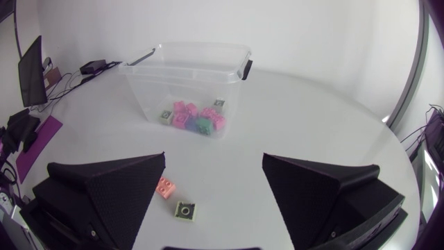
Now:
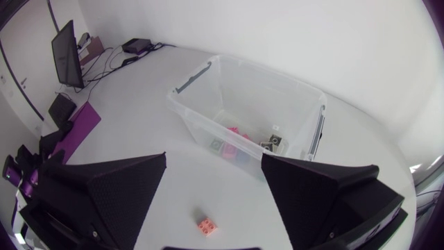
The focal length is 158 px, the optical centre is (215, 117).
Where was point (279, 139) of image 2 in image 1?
[223, 101]
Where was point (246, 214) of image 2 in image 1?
[205, 168]
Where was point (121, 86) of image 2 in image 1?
[81, 97]
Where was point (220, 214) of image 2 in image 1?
[178, 174]
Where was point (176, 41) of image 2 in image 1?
[128, 57]
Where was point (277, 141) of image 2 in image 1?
[221, 103]
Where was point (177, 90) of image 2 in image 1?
[129, 65]
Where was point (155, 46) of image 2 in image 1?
[109, 64]
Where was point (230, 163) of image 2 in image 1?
[181, 129]
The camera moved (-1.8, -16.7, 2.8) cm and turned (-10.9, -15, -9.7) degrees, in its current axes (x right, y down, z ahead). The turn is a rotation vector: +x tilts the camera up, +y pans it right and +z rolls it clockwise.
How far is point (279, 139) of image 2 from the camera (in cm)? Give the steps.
Match in image 1: (223, 101)
Lens distortion: too large to triangulate
Depth by eye ≈ 37.8 cm
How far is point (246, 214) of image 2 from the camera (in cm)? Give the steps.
Match in image 1: (205, 168)
Lens distortion: too large to triangulate
Depth by eye ≈ 29.6 cm
